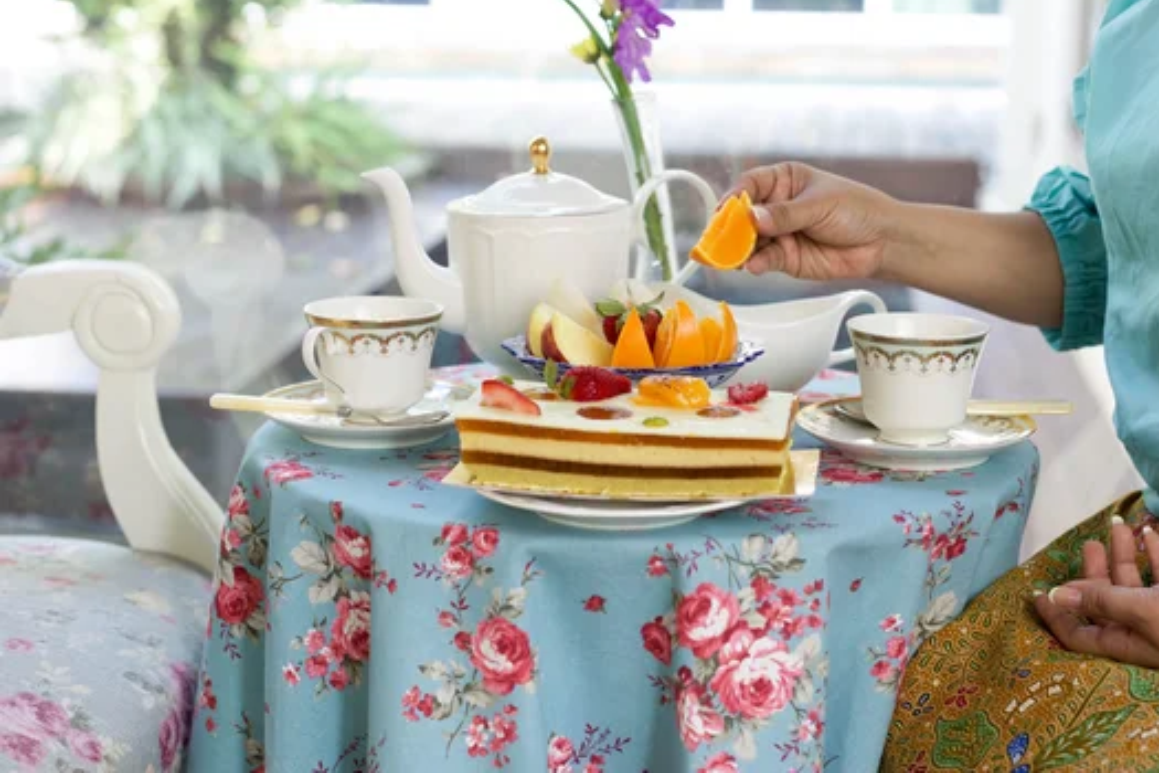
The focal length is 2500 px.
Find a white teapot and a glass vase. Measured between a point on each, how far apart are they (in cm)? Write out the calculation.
White teapot: at (522, 248), depth ≈ 164.9 cm
Glass vase: at (639, 175), depth ≈ 174.4 cm
Offset across the image ≈ 9.3 cm
Depth offset = 174.4 - 164.9 = 9.5 cm
Straight-line distance = √(offset across the image² + depth offset²) = √(9.3² + 9.5²) = 13.3 cm
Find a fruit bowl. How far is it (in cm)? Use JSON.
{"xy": [641, 374], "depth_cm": 152.4}
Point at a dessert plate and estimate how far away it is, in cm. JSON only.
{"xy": [634, 509], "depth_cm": 141.1}
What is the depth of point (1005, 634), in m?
1.511
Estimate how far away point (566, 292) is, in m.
1.626
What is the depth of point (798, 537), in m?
1.425
